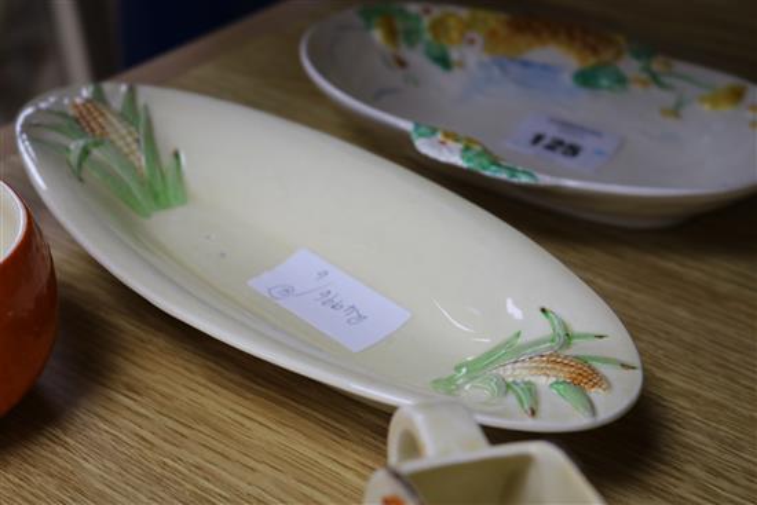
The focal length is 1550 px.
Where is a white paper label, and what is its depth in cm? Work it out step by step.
Pixel: (331, 300)
Opposite edges: (263, 273), (395, 329)
Apparent size = √((395 − 263)² + (329 − 273)²) = 143 px
Actual size ≈ 5.7 cm
Depth = focal length × actual size / apparent size = 1550 × 5.7 / 143 = 61.8 cm
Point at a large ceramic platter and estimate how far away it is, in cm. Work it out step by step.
Pixel: (325, 255)
Opposite edges: (17, 123), (639, 387)
Apparent size = √((639 − 17)² + (387 − 123)²) = 676 px
Actual size ≈ 26.9 cm
Depth = focal length × actual size / apparent size = 1550 × 26.9 / 676 = 61.7 cm
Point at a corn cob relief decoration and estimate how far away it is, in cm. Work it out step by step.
Pixel: (533, 370)
Opposite edges: (431, 383), (635, 365)
Apparent size = √((635 − 431)² + (383 − 365)²) = 205 px
Actual size ≈ 7.2 cm
Depth = focal length × actual size / apparent size = 1550 × 7.2 / 205 = 54.4 cm
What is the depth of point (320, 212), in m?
0.648
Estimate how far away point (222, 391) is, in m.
0.573
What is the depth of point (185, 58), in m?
0.815
